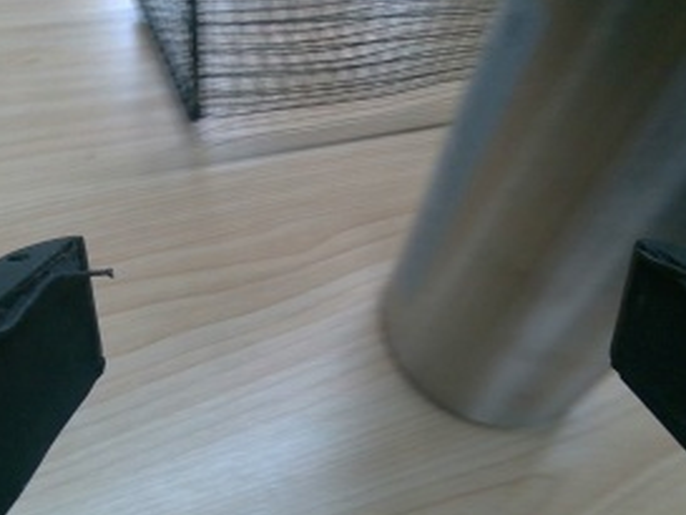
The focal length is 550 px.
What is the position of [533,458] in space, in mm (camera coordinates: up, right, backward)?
(-71, 67, -193)

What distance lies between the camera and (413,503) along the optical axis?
0.578 feet

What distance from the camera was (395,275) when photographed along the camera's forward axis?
20.5 centimetres

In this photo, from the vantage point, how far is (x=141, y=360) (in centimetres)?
19.3

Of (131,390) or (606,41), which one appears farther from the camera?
(131,390)

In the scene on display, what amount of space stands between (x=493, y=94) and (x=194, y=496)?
5.72 inches

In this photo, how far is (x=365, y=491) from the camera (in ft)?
0.579

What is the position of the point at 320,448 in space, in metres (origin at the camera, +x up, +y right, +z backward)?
(-0.065, -0.008, -0.183)

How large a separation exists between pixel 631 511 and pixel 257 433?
130 mm

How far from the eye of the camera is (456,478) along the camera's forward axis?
18.4 cm

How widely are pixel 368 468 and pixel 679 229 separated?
4.59 inches

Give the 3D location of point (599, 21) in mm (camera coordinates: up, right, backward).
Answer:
(46, 50, -109)

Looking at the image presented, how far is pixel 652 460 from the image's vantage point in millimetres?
199

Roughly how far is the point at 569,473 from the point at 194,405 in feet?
0.435

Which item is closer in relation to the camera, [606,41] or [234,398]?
[606,41]

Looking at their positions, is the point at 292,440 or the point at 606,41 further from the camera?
the point at 292,440

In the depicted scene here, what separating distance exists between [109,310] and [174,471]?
68 mm

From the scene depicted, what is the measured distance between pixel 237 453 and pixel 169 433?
0.024 metres

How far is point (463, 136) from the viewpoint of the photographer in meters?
0.151

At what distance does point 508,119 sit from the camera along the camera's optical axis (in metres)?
0.134

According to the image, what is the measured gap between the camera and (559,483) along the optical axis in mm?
188
